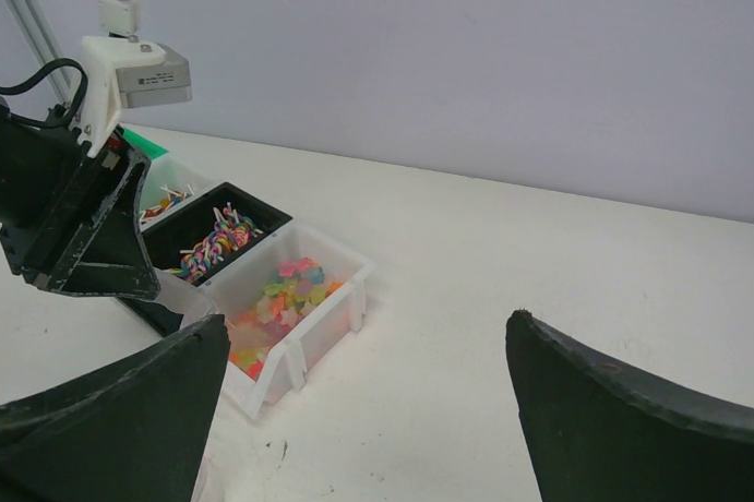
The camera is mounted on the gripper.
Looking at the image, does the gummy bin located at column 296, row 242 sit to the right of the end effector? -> no
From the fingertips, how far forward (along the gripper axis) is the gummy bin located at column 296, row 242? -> 28 cm
